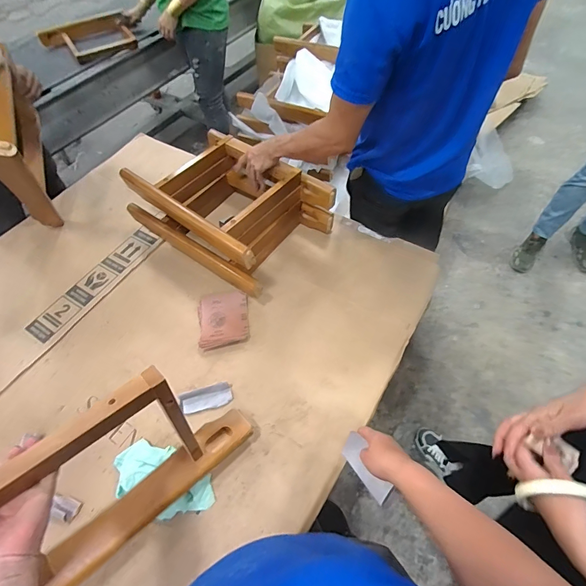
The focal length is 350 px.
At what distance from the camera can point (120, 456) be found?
2.466 feet

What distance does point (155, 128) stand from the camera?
232.8cm

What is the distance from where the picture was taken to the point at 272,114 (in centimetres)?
150.3

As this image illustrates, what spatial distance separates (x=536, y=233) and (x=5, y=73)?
2044mm

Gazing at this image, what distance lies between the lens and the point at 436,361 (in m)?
1.492

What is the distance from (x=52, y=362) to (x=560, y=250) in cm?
218.8

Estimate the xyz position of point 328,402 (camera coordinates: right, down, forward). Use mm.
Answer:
(78, 242, 779)

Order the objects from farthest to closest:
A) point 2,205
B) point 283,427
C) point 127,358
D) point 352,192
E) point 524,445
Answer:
point 2,205 > point 352,192 > point 127,358 > point 283,427 > point 524,445

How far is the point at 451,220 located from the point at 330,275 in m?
1.217

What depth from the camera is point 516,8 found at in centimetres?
58.6

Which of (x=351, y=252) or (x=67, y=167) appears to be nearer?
(x=351, y=252)

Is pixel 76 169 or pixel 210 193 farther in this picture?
pixel 76 169

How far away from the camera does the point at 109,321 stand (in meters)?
0.958

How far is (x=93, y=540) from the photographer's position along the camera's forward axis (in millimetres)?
590

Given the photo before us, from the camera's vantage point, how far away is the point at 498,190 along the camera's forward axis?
6.509 ft

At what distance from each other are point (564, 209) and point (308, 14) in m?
1.743

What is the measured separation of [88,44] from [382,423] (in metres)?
2.147

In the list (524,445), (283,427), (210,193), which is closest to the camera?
(524,445)

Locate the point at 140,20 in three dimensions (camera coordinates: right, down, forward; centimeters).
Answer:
(-73.5, -131.7, 170.1)

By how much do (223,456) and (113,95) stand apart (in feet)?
5.810

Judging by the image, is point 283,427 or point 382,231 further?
point 382,231

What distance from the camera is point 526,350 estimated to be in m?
1.502

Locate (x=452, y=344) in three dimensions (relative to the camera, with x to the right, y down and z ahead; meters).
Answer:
(0.689, 0.223, 1.520)
